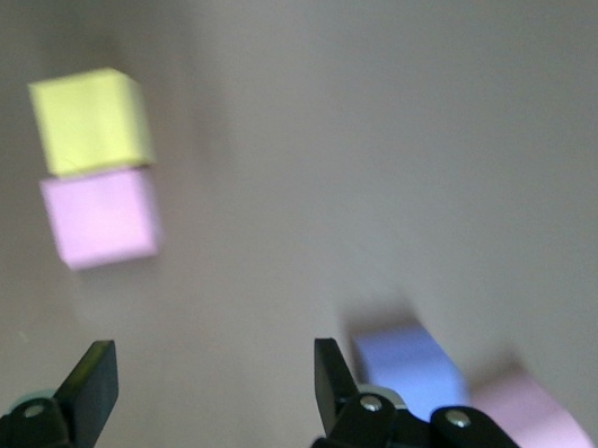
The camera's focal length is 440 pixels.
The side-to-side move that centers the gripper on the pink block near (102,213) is 8.9 cm left.
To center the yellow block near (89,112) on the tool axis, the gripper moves 9.7 cm left and 9.9 cm up.
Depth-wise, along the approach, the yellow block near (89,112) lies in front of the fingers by 15.7 cm.
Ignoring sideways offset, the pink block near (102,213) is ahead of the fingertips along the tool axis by 15.4 cm.
